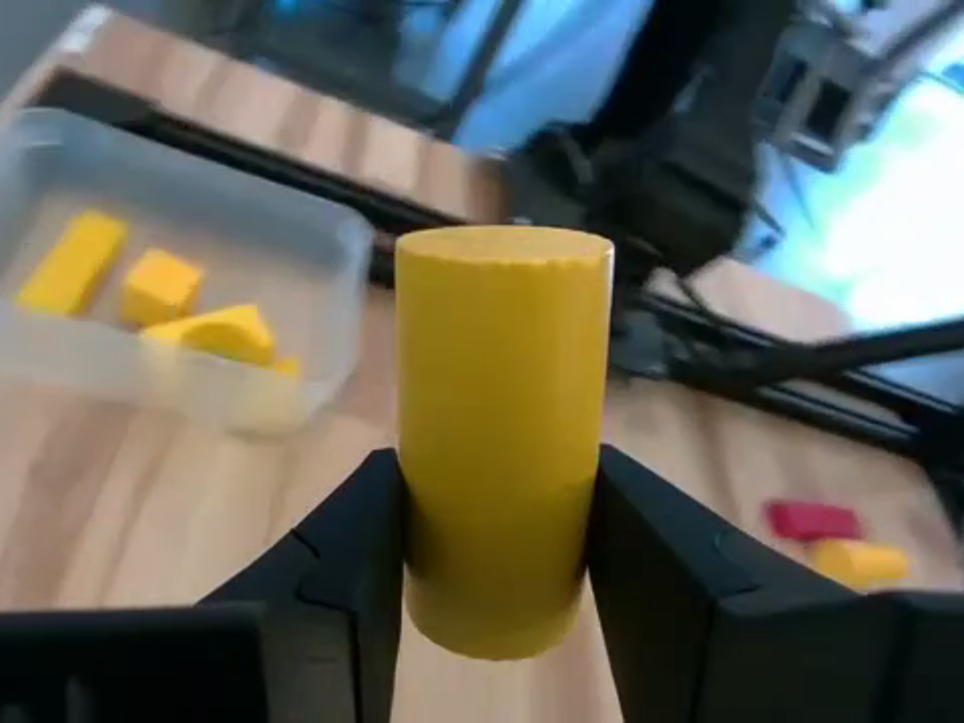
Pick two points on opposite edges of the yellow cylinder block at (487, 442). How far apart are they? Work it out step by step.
Real size ≈ 2.7 cm
Edge pixels: (400, 442), (597, 442)
Size in the image = 597 - 400 = 197 px
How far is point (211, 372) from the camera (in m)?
0.298
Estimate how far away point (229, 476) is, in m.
0.321
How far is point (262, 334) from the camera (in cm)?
33.7
